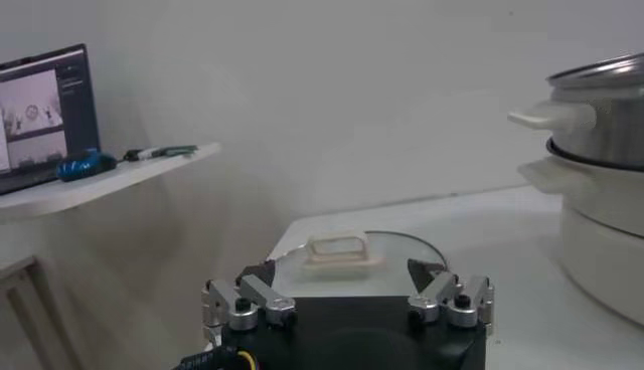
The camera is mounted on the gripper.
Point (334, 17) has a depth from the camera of 63.0 cm.
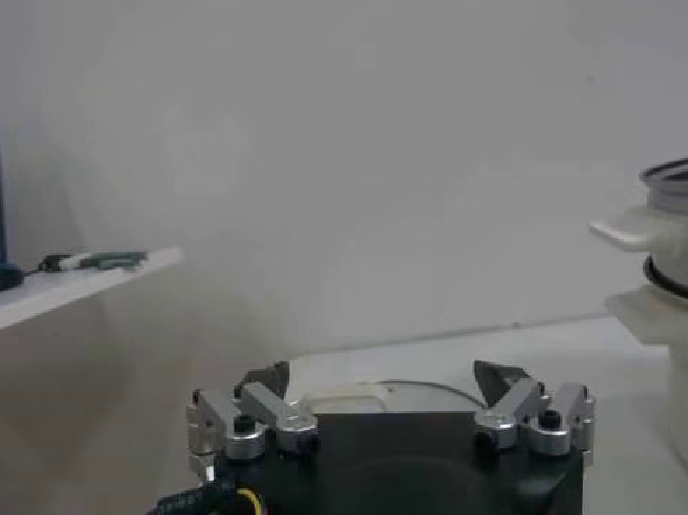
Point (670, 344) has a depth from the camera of 26.9 cm.
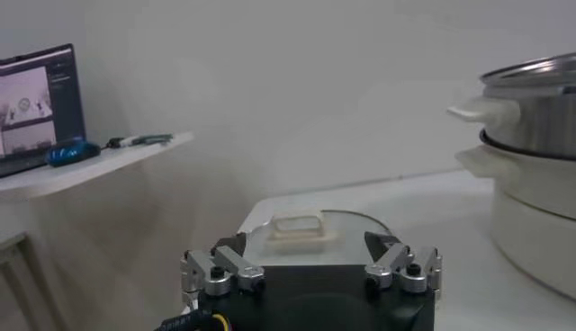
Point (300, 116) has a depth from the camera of 69.4 cm.
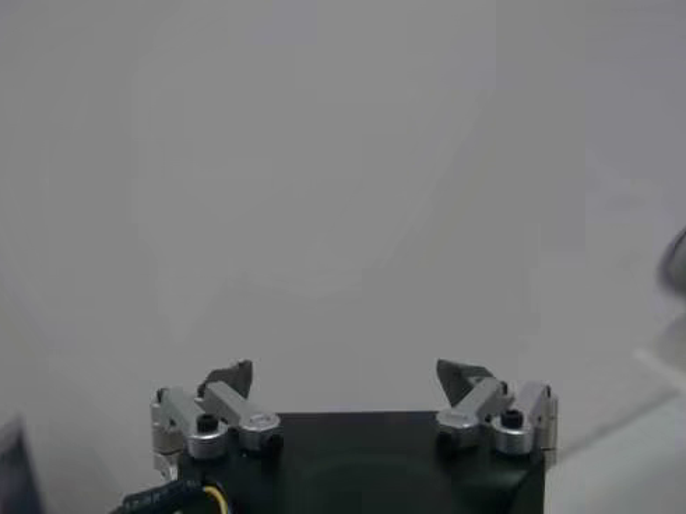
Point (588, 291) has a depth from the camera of 57.6 cm.
